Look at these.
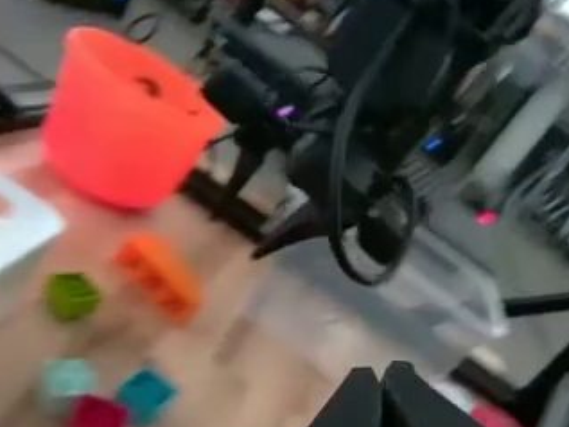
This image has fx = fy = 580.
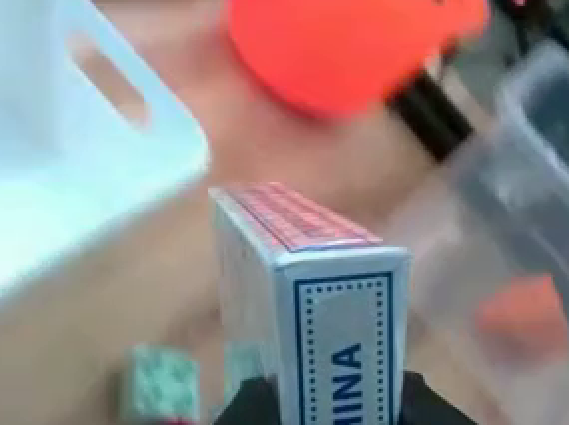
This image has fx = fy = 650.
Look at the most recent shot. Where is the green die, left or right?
Left
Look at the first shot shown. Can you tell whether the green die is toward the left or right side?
Left
